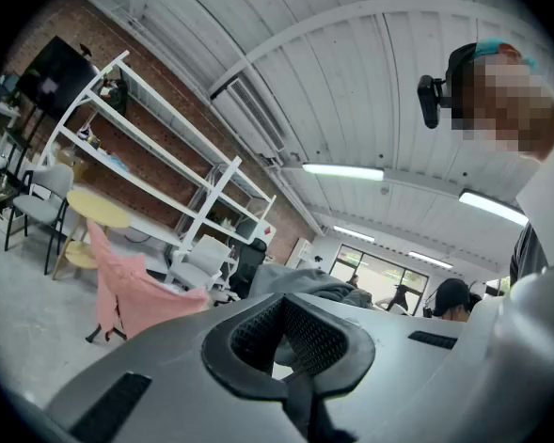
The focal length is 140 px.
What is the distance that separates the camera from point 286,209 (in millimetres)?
4130

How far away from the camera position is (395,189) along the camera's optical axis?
1974mm

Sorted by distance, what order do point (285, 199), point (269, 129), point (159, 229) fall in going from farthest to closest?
point (285, 199) → point (269, 129) → point (159, 229)

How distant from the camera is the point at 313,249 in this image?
18.938 ft

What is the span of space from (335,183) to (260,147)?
169.3cm

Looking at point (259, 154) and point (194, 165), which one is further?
point (259, 154)

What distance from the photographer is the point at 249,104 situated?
165.3cm

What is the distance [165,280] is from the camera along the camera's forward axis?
1556mm

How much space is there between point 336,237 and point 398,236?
280.9 cm

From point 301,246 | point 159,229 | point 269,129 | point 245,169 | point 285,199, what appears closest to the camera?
point 159,229

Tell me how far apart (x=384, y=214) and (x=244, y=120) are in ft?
11.066

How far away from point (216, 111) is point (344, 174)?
7.310 ft

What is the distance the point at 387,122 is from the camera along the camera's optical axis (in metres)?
1.180

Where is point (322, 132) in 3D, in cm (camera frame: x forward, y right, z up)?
(183.8, 65.3, 131.2)

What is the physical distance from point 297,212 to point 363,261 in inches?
125.07

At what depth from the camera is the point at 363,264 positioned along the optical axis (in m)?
4.724

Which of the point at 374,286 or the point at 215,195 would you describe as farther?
the point at 374,286

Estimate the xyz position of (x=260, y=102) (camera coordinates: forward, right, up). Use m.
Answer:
(1.719, -0.251, 1.719)

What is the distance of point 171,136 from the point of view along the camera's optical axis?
1.671 metres

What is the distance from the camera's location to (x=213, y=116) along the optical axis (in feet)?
6.525

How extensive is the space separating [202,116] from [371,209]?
380.1 centimetres

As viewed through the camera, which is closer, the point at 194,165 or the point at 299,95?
the point at 299,95

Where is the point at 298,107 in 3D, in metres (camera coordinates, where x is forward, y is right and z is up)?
(1.635, 0.287, 1.555)
